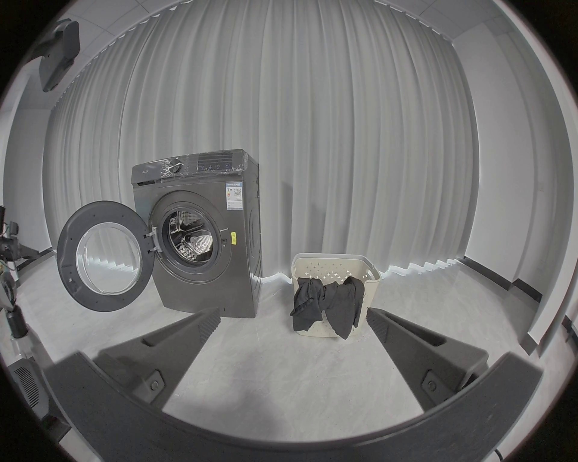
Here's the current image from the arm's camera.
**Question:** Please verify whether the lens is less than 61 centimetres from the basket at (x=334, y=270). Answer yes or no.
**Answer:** No

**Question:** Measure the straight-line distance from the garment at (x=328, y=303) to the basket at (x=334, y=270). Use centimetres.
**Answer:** 30 centimetres

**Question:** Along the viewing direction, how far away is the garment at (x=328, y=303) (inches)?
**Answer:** 21 inches

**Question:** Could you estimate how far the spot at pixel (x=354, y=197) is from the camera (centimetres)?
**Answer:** 100 centimetres

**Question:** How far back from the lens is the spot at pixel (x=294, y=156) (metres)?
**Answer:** 0.92 metres

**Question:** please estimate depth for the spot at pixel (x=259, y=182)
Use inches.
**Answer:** 38 inches

